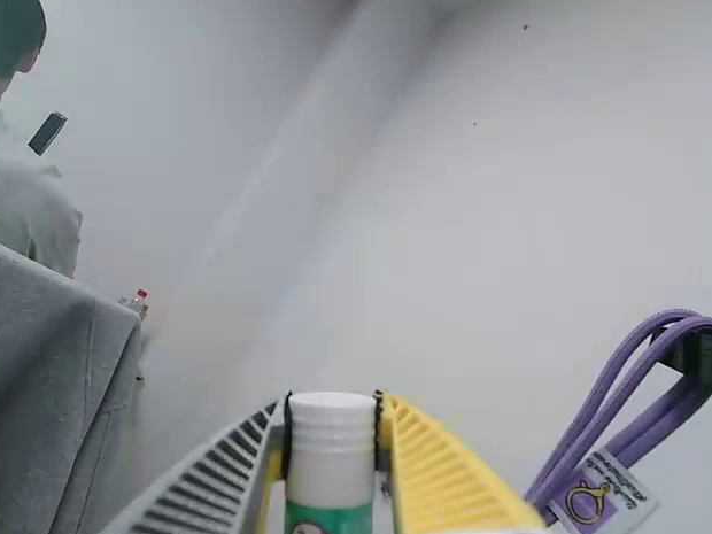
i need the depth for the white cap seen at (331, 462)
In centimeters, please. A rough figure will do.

14 cm

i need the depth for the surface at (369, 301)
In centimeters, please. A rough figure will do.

138 cm

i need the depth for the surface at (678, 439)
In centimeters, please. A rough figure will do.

72 cm

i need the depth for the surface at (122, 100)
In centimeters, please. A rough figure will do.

177 cm

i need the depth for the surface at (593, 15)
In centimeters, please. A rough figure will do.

134 cm

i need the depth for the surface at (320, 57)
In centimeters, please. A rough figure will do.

206 cm

